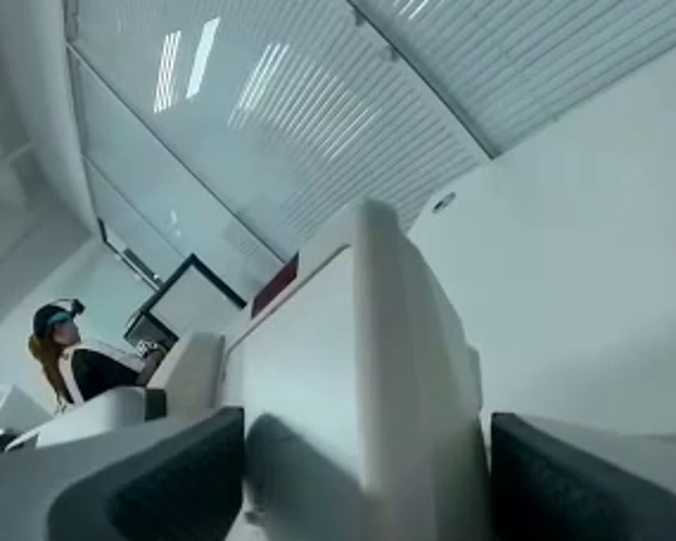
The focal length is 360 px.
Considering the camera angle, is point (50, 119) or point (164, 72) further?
point (50, 119)

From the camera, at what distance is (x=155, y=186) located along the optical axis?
1912 millimetres

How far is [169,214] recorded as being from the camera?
2.088m

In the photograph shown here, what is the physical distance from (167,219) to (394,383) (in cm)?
238.9

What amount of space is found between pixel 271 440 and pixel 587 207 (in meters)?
0.448

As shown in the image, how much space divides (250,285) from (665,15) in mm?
2157

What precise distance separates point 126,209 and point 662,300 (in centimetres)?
304.9

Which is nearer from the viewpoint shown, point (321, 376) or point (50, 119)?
point (321, 376)

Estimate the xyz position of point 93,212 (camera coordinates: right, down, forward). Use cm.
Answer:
(-253.4, -54.5, 330.0)

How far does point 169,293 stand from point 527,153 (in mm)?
1724

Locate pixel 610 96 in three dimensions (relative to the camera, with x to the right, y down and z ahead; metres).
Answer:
(0.491, -0.303, 0.496)

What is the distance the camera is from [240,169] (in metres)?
1.312

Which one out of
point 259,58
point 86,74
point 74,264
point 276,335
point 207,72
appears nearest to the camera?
point 276,335

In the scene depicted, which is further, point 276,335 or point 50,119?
point 50,119

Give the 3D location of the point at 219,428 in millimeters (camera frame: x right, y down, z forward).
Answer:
(-33, 44, 95)

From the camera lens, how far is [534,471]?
0.242 ft

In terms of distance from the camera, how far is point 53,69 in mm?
1611

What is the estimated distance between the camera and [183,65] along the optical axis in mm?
1049

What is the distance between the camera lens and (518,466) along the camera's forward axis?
3.17 inches

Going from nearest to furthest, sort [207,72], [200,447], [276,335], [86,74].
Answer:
[200,447], [276,335], [207,72], [86,74]

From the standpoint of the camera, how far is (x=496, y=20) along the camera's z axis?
534 mm

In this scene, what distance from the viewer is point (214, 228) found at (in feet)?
6.030

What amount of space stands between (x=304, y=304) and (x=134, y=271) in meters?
4.813
